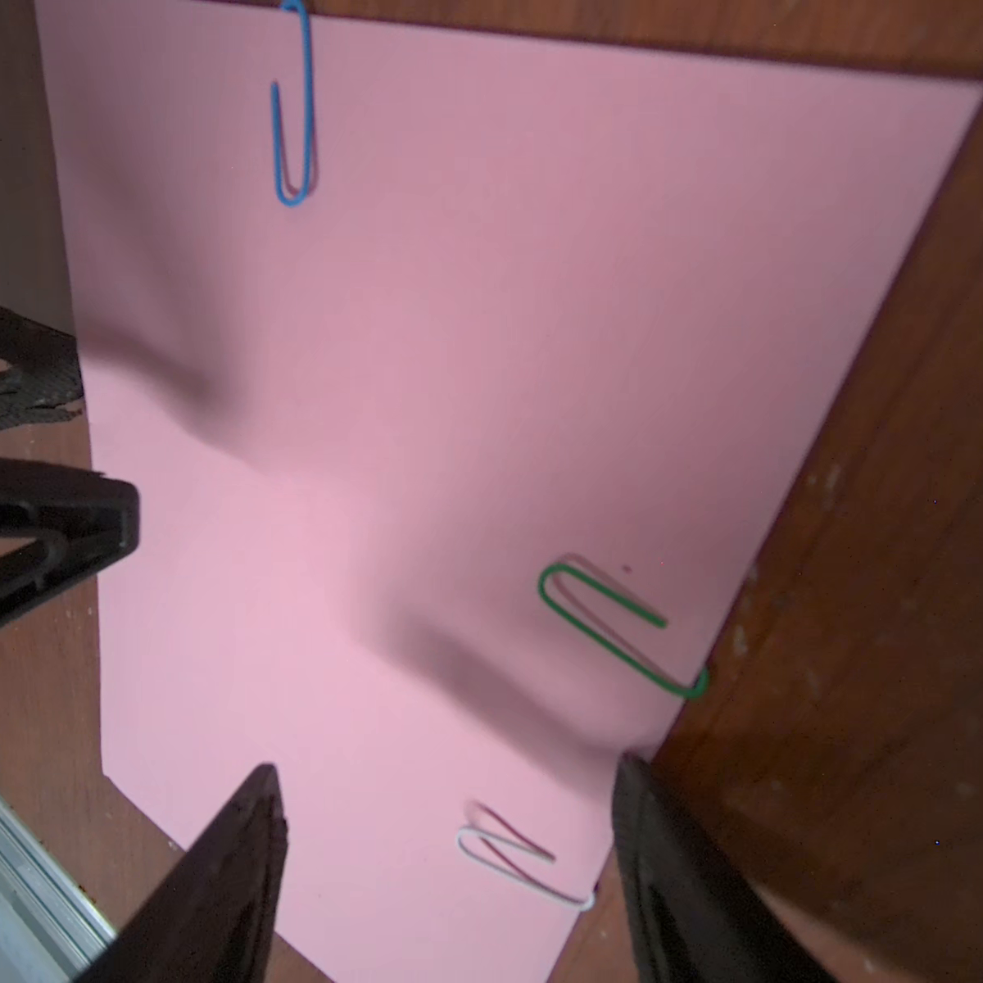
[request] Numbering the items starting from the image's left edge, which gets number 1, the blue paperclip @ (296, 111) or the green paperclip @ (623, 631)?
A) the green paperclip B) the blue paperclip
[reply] B) the blue paperclip
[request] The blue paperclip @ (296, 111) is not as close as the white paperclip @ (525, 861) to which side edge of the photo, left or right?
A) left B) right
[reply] B) right
